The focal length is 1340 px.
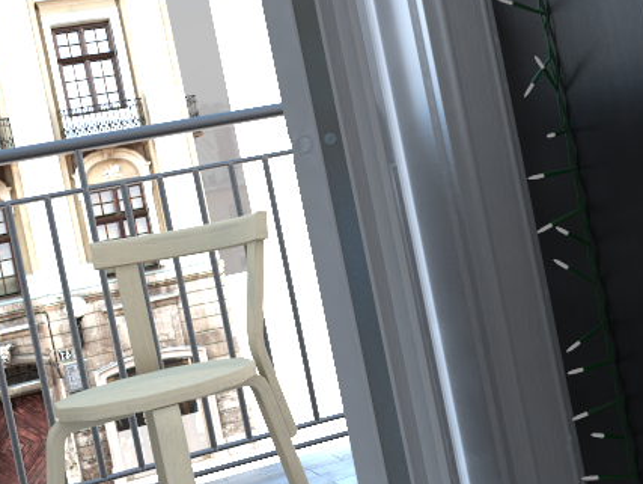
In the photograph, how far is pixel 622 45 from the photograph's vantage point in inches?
49.9

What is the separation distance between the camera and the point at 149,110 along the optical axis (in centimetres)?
2395

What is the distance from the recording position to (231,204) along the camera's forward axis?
45.1 metres

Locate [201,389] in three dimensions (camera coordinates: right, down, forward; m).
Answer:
(-0.21, 0.26, 2.46)

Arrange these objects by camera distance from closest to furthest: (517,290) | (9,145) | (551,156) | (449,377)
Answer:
(551,156) → (517,290) → (449,377) → (9,145)

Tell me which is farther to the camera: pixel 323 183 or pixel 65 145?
pixel 65 145

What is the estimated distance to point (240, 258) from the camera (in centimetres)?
4517

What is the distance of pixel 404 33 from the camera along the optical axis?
159 centimetres

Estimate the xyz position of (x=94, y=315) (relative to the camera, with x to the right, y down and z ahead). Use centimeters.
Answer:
(-385, 125, 2363)

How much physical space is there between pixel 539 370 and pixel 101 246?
4.82ft

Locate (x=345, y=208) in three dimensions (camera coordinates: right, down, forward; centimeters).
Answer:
(2, -3, 109)

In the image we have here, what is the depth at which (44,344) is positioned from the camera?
23394 millimetres

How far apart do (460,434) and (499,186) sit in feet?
1.10

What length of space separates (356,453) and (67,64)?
76.4 feet

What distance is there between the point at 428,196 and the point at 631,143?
378 mm

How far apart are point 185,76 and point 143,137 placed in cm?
4162

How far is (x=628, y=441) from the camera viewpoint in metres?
1.43

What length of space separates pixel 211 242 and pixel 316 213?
1705mm

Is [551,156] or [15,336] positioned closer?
[551,156]

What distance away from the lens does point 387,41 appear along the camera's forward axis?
5.41 ft

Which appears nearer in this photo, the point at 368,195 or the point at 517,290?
the point at 368,195

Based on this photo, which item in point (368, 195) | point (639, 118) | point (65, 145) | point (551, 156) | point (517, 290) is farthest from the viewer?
point (65, 145)

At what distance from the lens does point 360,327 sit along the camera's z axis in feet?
3.60
